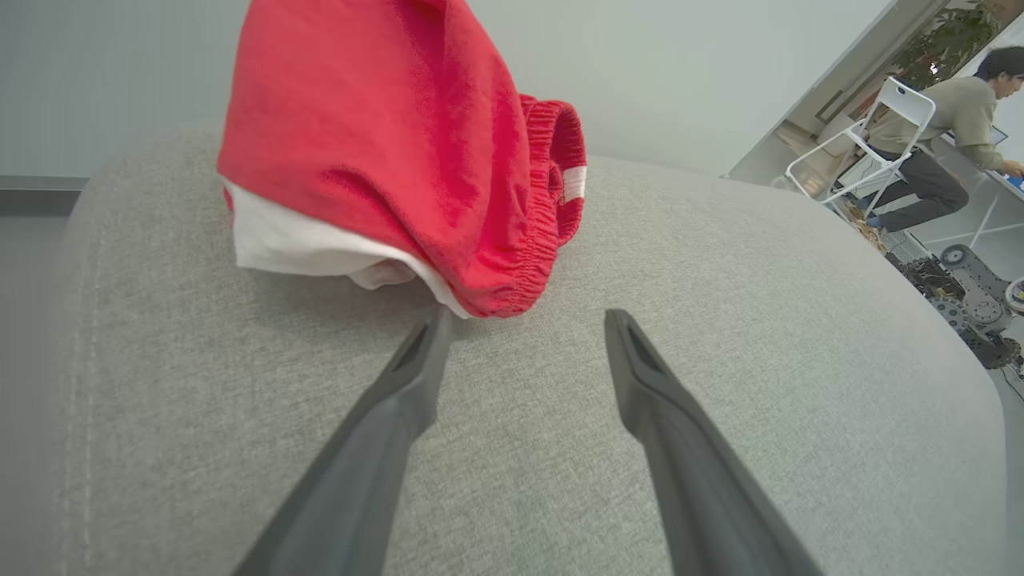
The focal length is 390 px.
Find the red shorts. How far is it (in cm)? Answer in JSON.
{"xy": [401, 152], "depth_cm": 12.0}
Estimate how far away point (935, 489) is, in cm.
24.7
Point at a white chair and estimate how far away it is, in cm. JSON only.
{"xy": [899, 100], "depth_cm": 200.9}
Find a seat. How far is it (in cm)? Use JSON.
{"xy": [721, 360], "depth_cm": 23.1}
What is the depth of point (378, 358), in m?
0.15
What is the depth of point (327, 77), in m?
0.12
